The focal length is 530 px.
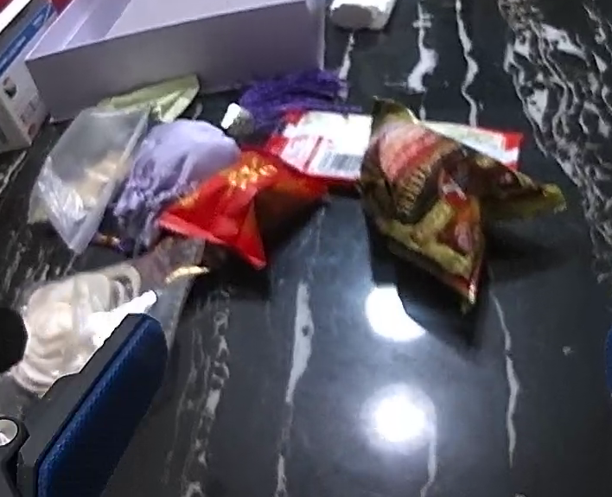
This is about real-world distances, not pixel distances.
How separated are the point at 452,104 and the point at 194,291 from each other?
0.609 ft

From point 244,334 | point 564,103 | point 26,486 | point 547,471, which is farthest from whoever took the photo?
point 564,103

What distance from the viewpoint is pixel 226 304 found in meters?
0.247

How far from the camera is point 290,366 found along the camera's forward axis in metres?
0.220

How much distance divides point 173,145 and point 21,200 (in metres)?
0.145

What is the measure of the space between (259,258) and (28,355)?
126 mm

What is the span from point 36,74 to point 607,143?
1.291 ft

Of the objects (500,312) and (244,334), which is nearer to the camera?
(500,312)

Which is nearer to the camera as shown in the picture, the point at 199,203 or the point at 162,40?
the point at 199,203

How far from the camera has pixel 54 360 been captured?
0.226 meters

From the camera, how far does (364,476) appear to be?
0.185m

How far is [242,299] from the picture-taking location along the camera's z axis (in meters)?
0.247

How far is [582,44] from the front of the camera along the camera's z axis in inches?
12.52

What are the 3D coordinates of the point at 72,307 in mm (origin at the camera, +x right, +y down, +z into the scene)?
(-111, 31, 235)

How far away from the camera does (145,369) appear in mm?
112

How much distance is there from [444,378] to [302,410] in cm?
5.8

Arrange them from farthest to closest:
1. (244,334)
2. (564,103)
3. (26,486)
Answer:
1. (564,103)
2. (244,334)
3. (26,486)

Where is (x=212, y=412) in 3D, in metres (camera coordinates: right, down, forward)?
(-0.040, 0.069, 0.214)

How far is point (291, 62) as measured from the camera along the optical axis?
342mm

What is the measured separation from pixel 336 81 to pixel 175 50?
0.370 feet

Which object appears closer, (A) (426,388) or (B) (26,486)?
(B) (26,486)

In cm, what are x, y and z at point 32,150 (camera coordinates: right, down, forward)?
(-21.4, -6.6, 37.0)

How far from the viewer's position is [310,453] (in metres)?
0.195
